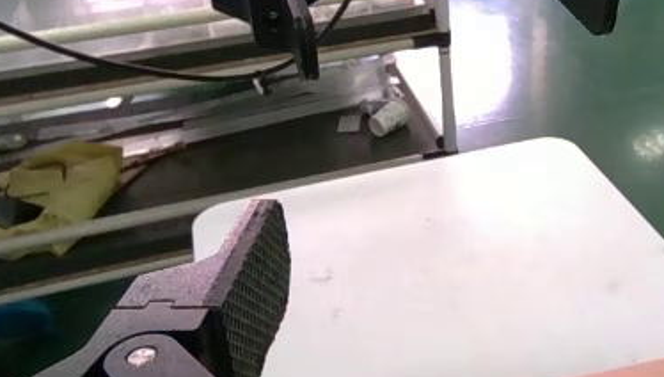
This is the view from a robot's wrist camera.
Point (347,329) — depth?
Roughly 87.9 cm.
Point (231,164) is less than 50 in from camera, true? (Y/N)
N.
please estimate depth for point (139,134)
Roughly 196.8 cm.
